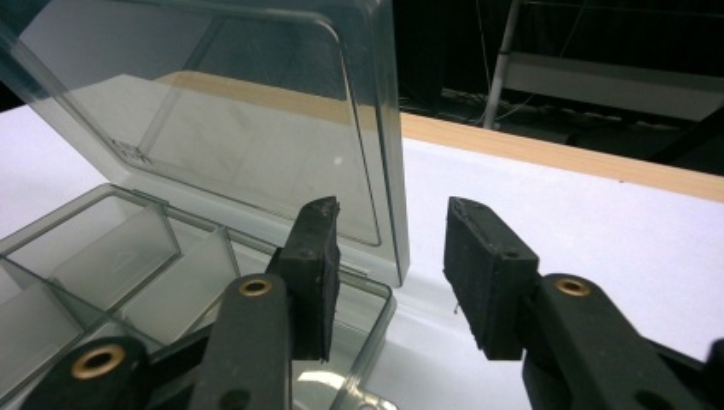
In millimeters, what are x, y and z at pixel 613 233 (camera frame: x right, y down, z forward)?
(172, 20, 251)

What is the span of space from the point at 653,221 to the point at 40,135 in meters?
0.544

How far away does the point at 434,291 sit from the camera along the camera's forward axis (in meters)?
0.215

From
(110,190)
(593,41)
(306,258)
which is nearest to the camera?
(306,258)

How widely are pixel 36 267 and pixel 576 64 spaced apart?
164.1 centimetres

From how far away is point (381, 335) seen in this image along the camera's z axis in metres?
0.152

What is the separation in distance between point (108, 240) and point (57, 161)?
0.205 metres

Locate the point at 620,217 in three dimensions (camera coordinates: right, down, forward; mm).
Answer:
(185, 10, 263)

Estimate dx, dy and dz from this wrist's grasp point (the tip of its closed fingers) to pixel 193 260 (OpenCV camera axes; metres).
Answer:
(-0.092, 0.021, 0.072)

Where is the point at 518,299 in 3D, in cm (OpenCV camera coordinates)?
(3.2, 1.9, 7.5)

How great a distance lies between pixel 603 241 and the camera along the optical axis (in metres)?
0.245

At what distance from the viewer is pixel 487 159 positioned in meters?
0.327

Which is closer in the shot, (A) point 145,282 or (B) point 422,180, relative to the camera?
(A) point 145,282

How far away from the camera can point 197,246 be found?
0.605 ft

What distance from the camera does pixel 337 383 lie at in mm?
171

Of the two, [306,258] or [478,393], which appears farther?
[478,393]

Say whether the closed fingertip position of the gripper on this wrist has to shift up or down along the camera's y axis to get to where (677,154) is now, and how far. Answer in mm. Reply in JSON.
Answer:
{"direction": "up", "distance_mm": 77}

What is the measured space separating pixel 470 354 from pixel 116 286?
18.9 cm

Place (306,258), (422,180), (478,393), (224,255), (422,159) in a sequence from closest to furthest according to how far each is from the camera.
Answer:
(306,258)
(478,393)
(224,255)
(422,180)
(422,159)

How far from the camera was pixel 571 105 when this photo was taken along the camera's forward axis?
183.1cm

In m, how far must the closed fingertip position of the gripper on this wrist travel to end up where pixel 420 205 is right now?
0.169

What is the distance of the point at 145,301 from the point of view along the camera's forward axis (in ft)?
0.535

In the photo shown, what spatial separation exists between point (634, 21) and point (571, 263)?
1.707 metres

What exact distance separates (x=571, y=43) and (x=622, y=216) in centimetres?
159.2

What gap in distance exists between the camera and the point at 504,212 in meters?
0.269

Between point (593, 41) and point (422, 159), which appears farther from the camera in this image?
point (593, 41)

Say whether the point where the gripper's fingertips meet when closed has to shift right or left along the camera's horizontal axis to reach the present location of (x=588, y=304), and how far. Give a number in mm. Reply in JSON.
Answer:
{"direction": "right", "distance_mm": 30}
